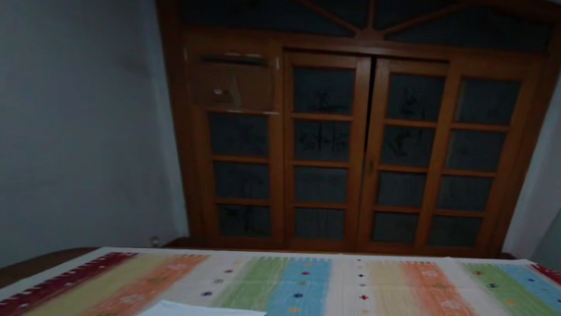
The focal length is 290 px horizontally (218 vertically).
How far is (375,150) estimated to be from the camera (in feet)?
7.044

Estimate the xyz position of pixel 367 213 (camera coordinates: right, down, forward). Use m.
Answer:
(0.668, 0.556, 2.199)

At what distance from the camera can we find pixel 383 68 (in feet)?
6.752

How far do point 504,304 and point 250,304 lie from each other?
57.3cm

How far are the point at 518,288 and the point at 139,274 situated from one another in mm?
968

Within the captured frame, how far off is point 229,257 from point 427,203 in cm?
170.2

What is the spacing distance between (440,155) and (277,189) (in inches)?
51.67

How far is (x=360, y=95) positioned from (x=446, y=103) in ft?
1.935

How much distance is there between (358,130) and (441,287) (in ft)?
5.687

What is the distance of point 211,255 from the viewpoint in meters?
0.880

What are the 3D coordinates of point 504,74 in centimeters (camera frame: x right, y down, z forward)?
(149.8, -77.7, 188.9)

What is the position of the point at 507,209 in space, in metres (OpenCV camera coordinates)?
(1.808, 0.485, 1.925)

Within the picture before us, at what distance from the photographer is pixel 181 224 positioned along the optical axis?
2700mm

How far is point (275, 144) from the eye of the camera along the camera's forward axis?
7.637ft

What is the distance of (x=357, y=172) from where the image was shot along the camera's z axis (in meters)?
2.185

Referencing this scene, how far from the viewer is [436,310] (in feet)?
1.541

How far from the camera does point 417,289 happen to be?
56.9cm

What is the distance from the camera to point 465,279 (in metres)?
0.598
